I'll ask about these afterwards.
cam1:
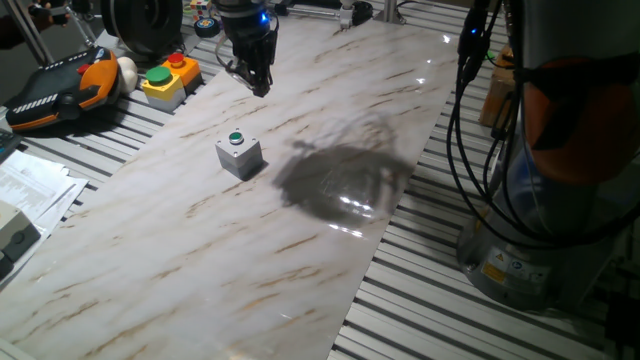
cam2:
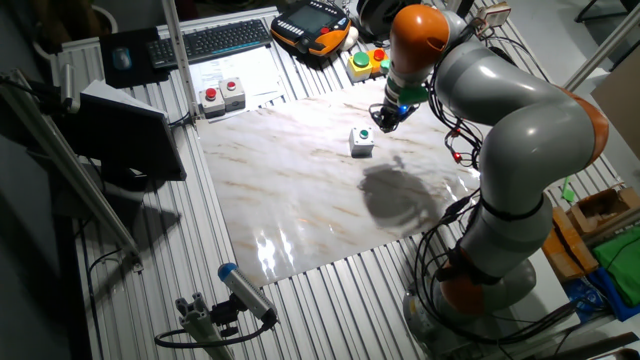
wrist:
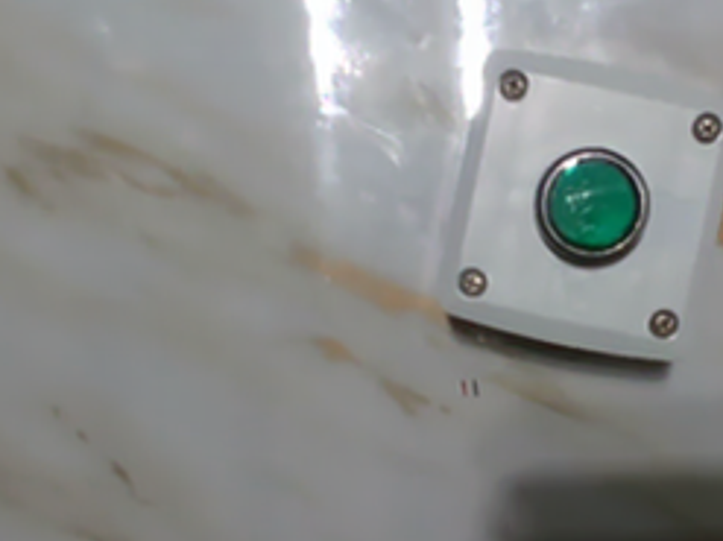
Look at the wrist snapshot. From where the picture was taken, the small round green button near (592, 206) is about 34 centimetres away.
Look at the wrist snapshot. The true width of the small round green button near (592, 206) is 3 centimetres.
